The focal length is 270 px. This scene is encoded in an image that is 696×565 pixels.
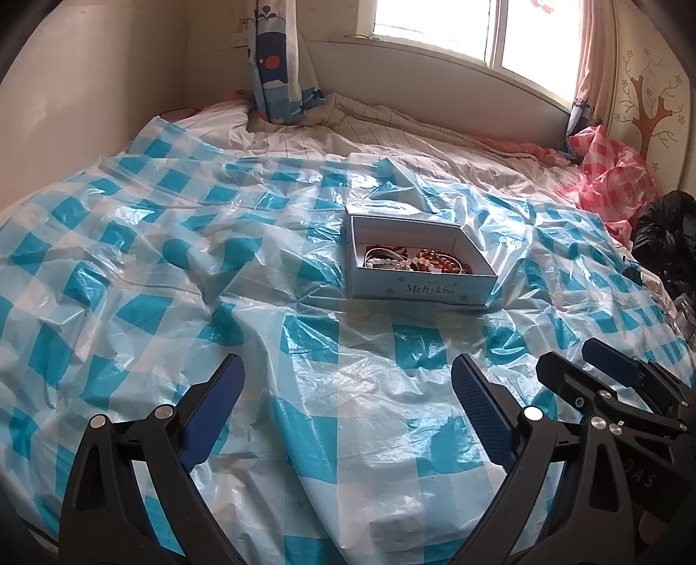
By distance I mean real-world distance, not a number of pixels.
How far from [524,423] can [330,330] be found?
22.2cm

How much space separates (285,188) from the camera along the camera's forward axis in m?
0.54

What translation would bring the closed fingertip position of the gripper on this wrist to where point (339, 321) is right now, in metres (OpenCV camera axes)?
(-0.007, 0.006, 0.149)

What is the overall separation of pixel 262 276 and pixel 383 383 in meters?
0.17

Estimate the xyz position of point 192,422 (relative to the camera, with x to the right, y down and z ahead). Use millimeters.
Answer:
(-49, 44, 66)

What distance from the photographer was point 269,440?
0.548 feet

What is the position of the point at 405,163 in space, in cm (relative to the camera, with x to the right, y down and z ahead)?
(15.8, -32.0, 65.4)

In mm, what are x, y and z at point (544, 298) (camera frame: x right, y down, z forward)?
(303, 23, 327)

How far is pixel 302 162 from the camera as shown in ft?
2.03

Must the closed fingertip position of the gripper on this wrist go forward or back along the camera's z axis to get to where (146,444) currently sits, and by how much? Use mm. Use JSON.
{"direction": "back", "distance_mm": 81}

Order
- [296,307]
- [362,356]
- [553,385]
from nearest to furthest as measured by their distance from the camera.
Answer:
[553,385] < [362,356] < [296,307]

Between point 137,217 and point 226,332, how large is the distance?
0.29 meters

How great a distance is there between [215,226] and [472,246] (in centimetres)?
39.0

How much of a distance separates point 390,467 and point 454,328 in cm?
18.3

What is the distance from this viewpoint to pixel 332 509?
0.13 m

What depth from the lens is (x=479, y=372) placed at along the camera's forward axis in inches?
3.67

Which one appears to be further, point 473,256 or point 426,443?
point 473,256

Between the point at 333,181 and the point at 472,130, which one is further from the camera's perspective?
the point at 472,130

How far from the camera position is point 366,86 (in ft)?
2.94

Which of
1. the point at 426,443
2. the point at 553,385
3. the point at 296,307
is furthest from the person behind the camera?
the point at 296,307

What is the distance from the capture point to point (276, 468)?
153 millimetres

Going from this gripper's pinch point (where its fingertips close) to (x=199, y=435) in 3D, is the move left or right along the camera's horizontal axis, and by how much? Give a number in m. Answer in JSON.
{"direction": "left", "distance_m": 0.048}

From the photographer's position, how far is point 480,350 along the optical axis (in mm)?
272

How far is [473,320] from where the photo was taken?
0.994 ft

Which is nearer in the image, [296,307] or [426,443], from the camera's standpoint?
[426,443]

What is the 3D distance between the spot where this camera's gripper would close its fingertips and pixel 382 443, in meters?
0.10

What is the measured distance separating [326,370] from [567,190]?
1.14 metres
